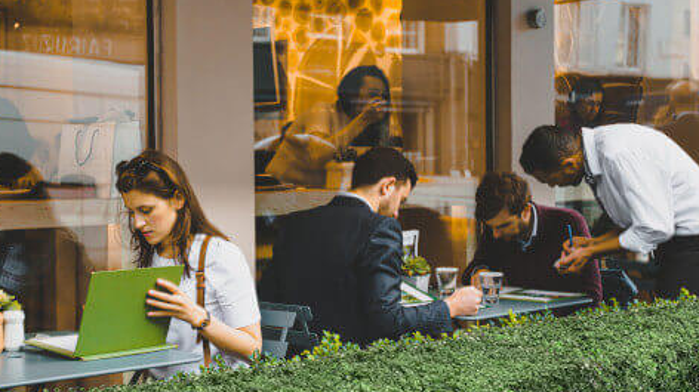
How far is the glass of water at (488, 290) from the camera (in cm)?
472.3
